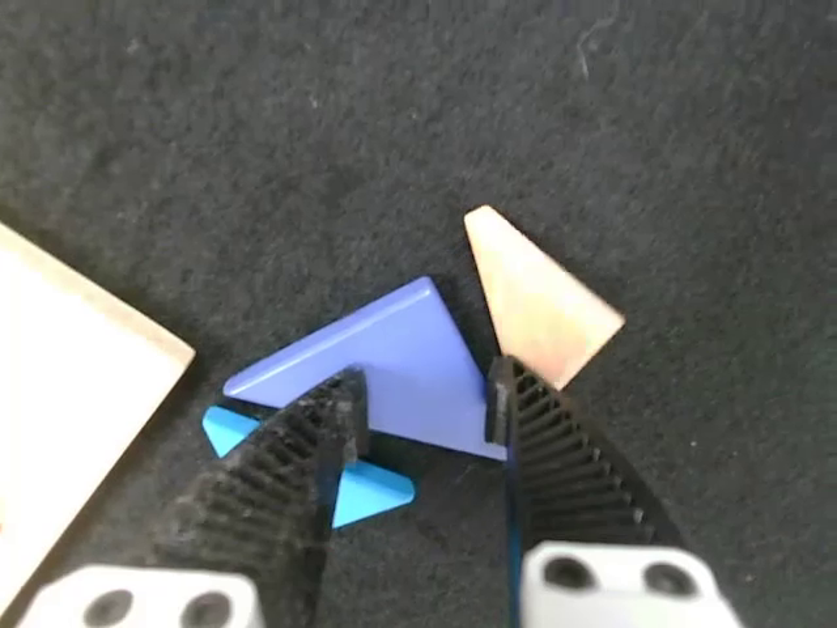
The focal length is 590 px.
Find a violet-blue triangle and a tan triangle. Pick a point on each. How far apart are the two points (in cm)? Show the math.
Violet-blue triangle: pixel (386, 360), depth ≈ 12.5 cm
Tan triangle: pixel (538, 295), depth ≈ 12.0 cm
Difference in the image plane ≈ 3.4 cm
Depth difference = 12.5 - 12.0 = 0.5 cm
Total distance = √(difference in the image plane² + depth difference²) = √(3.4² + 0.5²) = 3.4 cm
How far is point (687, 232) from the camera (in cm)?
12.9
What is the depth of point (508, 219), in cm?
12.4
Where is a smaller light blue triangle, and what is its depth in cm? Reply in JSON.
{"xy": [366, 488], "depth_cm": 13.1}
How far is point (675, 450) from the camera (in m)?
0.15
